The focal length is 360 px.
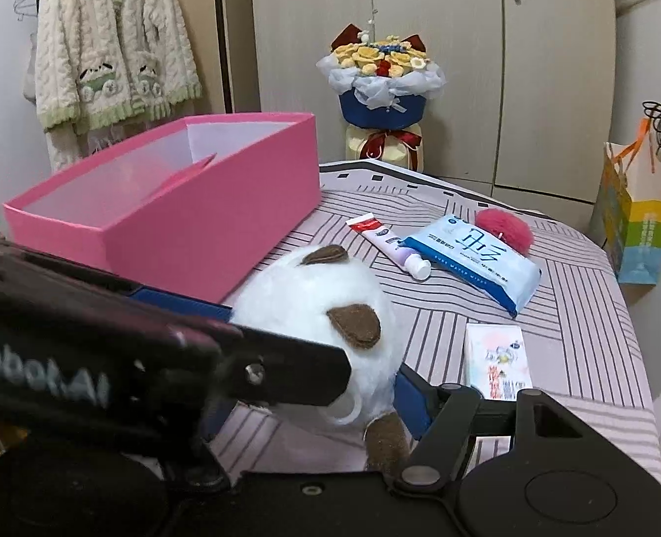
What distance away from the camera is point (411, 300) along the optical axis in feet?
0.971

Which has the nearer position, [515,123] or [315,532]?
[315,532]

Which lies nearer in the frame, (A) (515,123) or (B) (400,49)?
(B) (400,49)

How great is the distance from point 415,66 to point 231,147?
1.530 feet

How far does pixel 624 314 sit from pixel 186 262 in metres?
0.400

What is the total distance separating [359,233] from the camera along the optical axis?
0.395 meters

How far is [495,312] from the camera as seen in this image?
28.3 cm

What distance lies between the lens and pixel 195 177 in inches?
9.26

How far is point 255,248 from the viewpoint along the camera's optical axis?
13.02 inches

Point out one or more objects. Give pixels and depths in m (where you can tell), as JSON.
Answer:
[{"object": "bouquet", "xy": [382, 83], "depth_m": 0.677}, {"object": "paper bag", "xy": [636, 230]}, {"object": "small tissue pack", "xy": [497, 362], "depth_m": 0.211}]

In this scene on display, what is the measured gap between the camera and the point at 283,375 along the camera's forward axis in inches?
3.41

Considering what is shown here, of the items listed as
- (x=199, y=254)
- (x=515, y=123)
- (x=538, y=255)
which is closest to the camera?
(x=199, y=254)

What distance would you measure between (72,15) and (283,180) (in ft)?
3.145

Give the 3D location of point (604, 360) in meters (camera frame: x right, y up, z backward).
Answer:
(0.226, -0.070, -0.231)

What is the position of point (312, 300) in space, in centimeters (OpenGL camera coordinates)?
(-0.6, -1.1, -12.4)

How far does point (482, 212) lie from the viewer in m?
0.359

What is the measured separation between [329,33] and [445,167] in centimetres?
50.9

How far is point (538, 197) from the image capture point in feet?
3.165
